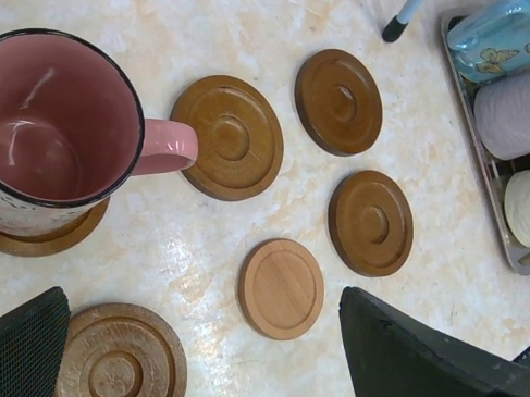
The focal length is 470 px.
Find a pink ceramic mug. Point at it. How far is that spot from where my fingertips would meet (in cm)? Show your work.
Where the fingertips would meet: pixel (203, 300), depth ≈ 14.9 cm
Pink ceramic mug: pixel (56, 136), depth ≈ 33.0 cm
Ahead = object depth − fingertip depth = 33.0 − 14.9 = 18.1 cm
Right of the fingertips ≈ -10.4 cm
Down from the fingertips ≈ -9.2 cm
Total distance = √(ahead² + right² + down²) = √(18.1² + (-10.4)² + (-9.2)²) = 22.8 cm
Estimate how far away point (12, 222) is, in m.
0.264
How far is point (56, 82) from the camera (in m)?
0.263
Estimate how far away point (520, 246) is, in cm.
60.6
